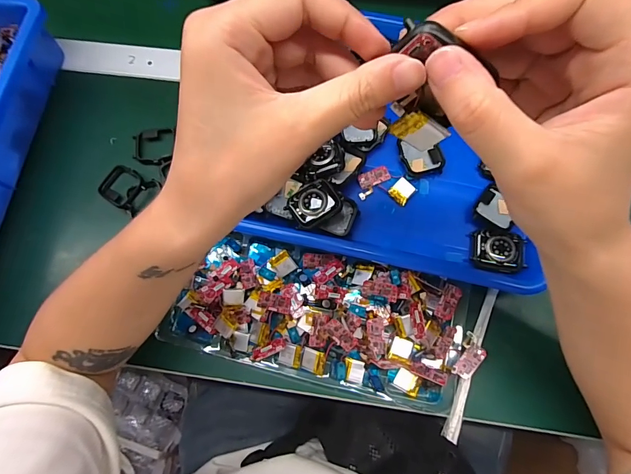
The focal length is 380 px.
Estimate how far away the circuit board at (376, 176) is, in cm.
35.0
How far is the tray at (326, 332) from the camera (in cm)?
32.5
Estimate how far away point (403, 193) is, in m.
0.343
